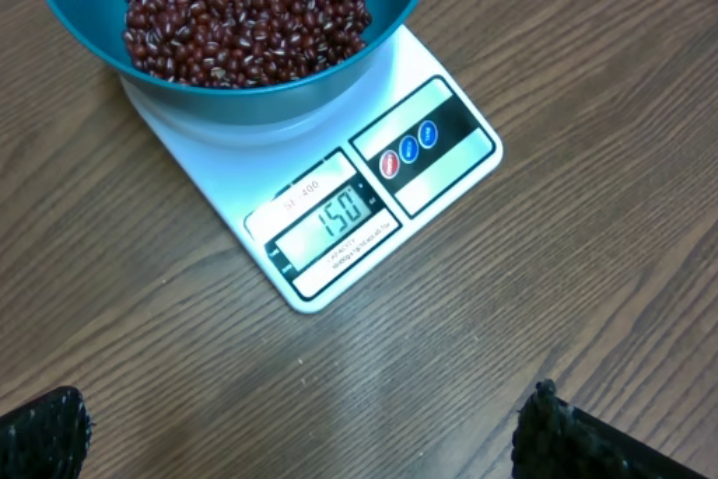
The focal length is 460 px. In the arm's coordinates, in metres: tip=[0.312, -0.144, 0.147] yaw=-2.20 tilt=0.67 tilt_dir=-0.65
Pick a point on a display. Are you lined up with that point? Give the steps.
Display: pixel (326, 224)
Where the gripper would land if lowered vertically: (305, 378)
Gap right in the picture ≈ 0.011 m
Gap up in the picture ≈ 0.080 m
Picture right, in the arm's axes = (cos(yaw), sin(yaw)) = (cos(-2.20), sin(-2.20)) = (-0.589, -0.808)
Picture up, in the arm's axes = (-sin(yaw), cos(yaw)) = (0.808, -0.589)
Move = gap right × picture right + gap up × picture up = 0.011 × (-0.589, -0.808) + 0.080 × (0.808, -0.589) = (0.058, -0.056) m
New position = tip + move = (0.312, -0.144) + (0.058, -0.056) = (0.370, -0.200) m
Length of the move = √(0.058² + (-0.056)²) = 0.081 m
Lined up (within 0.02 m)? 0.081 ≥ 0.02, so no
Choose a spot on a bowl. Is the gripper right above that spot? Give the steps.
Bowl: pixel (258, 112)
Where the gripper would land if lowered vertically: (305, 378)
Gap right in the picture ≈ -0.023 m
Gap up in the picture ≈ 0.116 m
Picture right, in the arm's axes = (cos(yaw), sin(yaw)) = (cos(-2.20), sin(-2.20)) = (-0.589, -0.808)
Picture up, in the arm's axes = (-sin(yaw), cos(yaw)) = (0.808, -0.589)
Move = gap right × picture right + gap up × picture up = -0.023 × (-0.589, -0.808) + 0.116 × (0.808, -0.589) = (0.107, -0.050) m
New position = tip + move = (0.312, -0.144) + (0.107, -0.050) = (0.419, -0.194) m
Length of the move = √(0.107² + (-0.050)²) = 0.118 m
Lined up (within 0.02 m)? 0.118 ≥ 0.02, so no
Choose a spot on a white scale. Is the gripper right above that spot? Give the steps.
White scale: pixel (326, 184)
Where the gripper would land if lowered vertically: (305, 378)
Gap right in the picture ≈ 0.010 m
Gap up in the picture ≈ 0.101 m
Picture right, in the arm's axes = (cos(yaw), sin(yaw)) = (cos(-2.20), sin(-2.20)) = (-0.589, -0.808)
Picture up, in the arm's axes = (-sin(yaw), cos(yaw)) = (0.808, -0.589)
Move = gap right × picture right + gap up × picture up = 0.010 × (-0.589, -0.808) + 0.101 × (0.808, -0.589) = (0.076, -0.068) m
New position = tip + move = (0.312, -0.144) + (0.076, -0.068) = (0.388, -0.212) m
Length of the move = √(0.076² + (-0.068)²) = 0.102 m
Lined up (within 0.02 m)? 0.102 ≥ 0.02, so no
